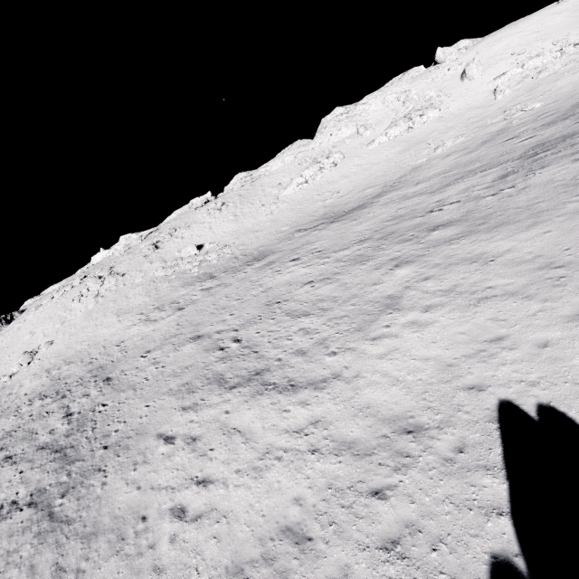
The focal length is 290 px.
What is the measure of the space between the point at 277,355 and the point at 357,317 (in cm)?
435

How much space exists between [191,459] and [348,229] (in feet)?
67.6

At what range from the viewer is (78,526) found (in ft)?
33.3

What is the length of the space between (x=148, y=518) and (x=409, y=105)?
6148cm

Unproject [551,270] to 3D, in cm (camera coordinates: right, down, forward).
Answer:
(965, -68, 1067)

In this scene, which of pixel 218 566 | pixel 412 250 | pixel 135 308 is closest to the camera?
pixel 218 566

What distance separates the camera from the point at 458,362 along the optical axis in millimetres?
9602

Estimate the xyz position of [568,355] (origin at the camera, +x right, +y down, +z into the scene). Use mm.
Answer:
(7720, 1839, 8008)

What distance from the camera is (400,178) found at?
3422 centimetres

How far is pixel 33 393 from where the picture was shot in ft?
78.5

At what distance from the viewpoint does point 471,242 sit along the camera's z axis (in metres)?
14.6

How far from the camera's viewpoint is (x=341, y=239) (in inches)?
941

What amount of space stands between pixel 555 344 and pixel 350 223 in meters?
19.9

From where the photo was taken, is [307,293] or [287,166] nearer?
[307,293]

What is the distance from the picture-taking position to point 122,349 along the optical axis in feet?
77.4

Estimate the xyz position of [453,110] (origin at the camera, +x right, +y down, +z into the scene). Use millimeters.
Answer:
(24318, -26462, 42875)

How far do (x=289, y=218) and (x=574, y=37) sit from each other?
1778 inches

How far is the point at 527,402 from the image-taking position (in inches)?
299

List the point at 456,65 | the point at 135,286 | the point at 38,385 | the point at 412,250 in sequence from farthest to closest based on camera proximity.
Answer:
the point at 456,65, the point at 135,286, the point at 38,385, the point at 412,250

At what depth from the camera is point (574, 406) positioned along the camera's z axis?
7.02 meters

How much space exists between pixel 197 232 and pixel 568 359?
148 feet

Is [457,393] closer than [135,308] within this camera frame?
Yes

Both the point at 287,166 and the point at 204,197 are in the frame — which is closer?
the point at 287,166
